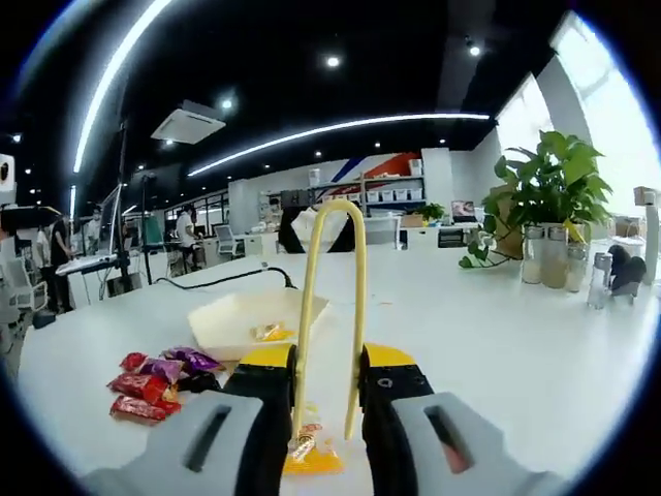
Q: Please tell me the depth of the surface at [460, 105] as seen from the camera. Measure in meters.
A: 2.604 meters
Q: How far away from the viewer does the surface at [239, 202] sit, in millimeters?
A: 5554 millimeters
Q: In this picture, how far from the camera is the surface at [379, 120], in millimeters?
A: 2951 millimeters
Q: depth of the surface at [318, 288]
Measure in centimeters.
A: 48.4 centimeters
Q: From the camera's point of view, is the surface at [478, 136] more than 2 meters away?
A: Yes
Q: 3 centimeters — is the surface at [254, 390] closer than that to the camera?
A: No
